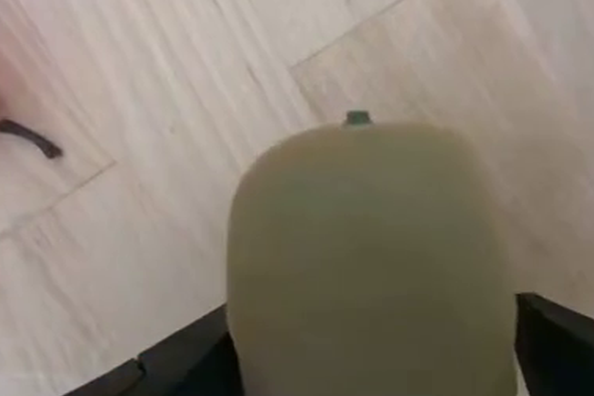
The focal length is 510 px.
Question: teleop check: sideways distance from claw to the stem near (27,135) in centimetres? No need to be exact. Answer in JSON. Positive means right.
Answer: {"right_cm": -9}

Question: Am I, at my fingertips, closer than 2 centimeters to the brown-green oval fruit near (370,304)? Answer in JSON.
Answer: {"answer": false}

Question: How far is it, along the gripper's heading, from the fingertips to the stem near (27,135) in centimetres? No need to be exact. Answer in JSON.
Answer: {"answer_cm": 3}

